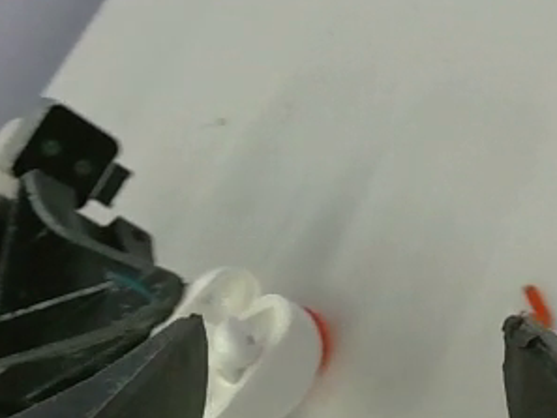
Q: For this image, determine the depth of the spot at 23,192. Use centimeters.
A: about 31.2 centimeters
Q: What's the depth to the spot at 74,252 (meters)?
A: about 0.281 meters
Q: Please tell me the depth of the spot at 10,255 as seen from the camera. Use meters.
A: about 0.293 meters
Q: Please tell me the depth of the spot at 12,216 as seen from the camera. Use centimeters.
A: about 30.8 centimeters
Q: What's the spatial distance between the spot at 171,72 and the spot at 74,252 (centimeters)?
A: about 39.5 centimeters
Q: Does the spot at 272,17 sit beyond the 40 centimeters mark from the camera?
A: yes
